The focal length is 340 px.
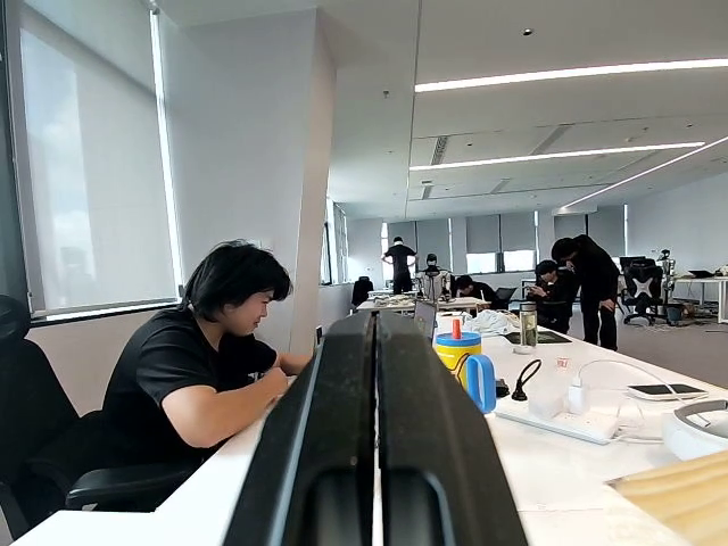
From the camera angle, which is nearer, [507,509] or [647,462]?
[507,509]

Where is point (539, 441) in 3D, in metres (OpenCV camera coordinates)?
(0.312, 0.267, 0.642)

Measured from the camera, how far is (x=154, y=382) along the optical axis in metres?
0.726

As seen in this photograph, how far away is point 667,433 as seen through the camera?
21.58 inches

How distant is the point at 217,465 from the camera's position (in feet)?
2.032

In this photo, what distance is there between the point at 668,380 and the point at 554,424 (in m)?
0.493

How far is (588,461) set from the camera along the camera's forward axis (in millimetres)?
570

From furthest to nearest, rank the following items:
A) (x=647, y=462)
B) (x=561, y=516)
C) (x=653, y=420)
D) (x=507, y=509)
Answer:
(x=653, y=420), (x=647, y=462), (x=561, y=516), (x=507, y=509)

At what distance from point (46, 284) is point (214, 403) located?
59.20 inches

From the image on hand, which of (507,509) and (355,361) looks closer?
(507,509)

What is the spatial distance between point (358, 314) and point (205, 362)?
83.3cm

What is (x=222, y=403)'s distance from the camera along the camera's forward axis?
71.0cm

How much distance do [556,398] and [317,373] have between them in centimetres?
77.1

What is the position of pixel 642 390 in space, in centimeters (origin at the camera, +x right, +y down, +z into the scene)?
(64.4, 22.1, 82.2)

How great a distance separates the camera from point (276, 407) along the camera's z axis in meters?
0.064

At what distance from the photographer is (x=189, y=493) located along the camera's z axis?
543mm

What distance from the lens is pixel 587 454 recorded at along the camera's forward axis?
591mm

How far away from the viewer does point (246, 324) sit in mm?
954

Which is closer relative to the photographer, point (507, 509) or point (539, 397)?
point (507, 509)

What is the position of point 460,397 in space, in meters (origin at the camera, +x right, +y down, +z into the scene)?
(0.017, 0.019, 0.065)

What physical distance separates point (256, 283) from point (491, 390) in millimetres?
646

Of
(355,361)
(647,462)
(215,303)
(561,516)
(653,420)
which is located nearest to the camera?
(355,361)

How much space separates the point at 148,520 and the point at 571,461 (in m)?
0.649
